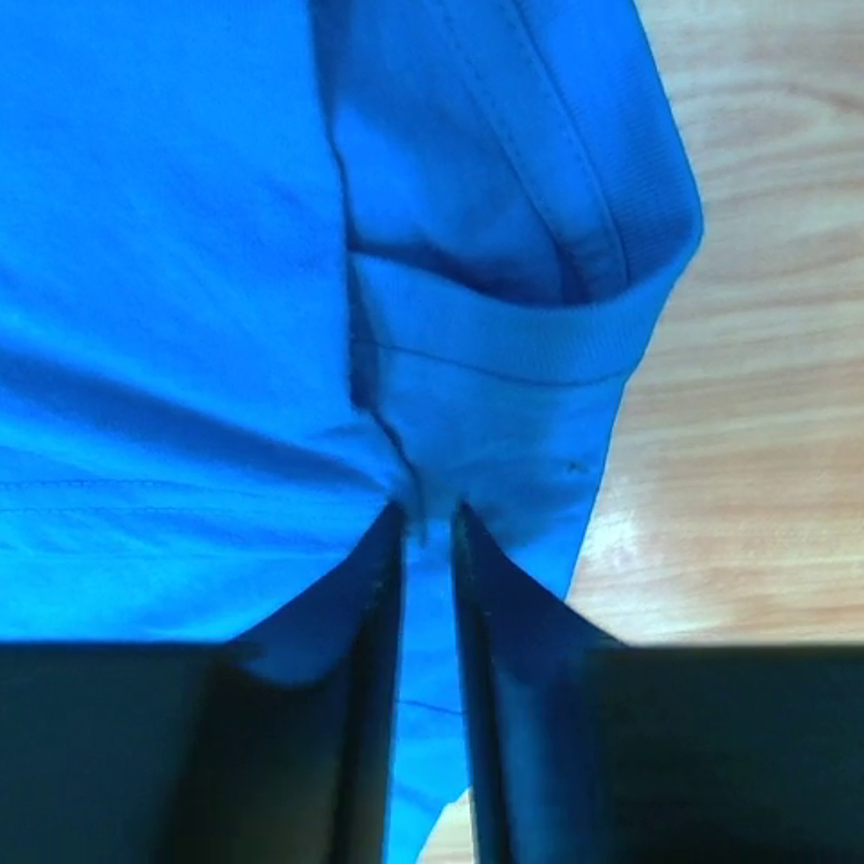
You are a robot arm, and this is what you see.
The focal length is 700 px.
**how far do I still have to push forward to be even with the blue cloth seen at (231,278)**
0.5 inches.

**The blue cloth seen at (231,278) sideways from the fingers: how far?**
Left 1.3 inches.

